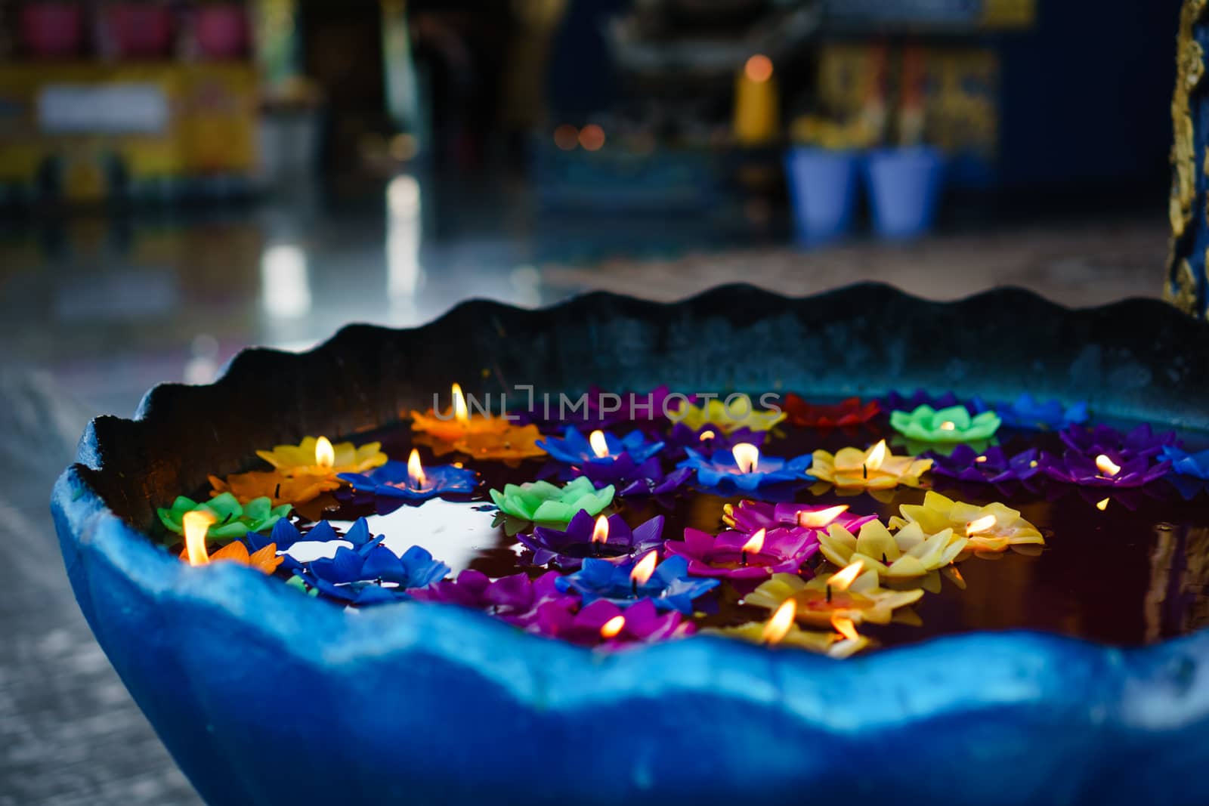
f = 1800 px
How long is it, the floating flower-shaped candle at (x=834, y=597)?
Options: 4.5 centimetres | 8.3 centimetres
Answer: 8.3 centimetres
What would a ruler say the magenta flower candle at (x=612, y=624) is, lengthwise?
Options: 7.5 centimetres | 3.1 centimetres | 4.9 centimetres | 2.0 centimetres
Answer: 7.5 centimetres
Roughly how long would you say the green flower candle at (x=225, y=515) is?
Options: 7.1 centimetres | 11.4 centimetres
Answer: 7.1 centimetres
